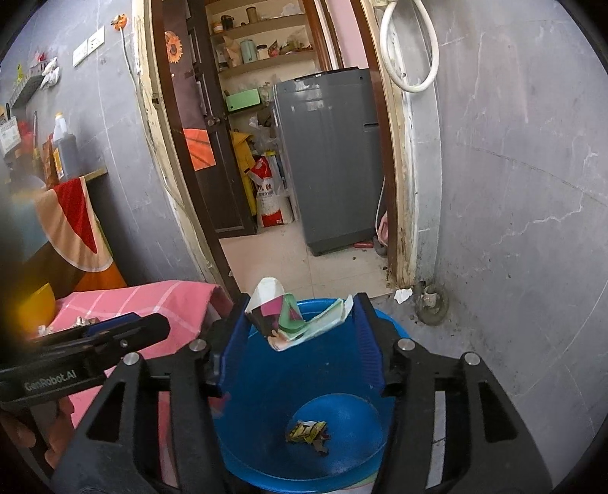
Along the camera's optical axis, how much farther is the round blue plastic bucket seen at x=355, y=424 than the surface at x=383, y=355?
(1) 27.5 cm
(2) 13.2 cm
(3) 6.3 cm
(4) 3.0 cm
1
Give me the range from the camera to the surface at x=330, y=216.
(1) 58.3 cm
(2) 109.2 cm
2
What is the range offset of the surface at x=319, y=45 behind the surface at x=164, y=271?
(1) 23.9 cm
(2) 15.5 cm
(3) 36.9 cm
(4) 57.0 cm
4
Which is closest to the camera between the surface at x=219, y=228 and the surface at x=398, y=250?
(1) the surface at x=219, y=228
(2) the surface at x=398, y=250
2
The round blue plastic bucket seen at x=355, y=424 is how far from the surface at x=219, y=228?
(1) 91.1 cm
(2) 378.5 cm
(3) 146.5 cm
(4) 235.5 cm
3
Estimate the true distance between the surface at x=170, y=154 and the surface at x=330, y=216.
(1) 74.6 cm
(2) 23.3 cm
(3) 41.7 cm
1
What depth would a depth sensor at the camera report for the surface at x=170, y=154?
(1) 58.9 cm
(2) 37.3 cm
1
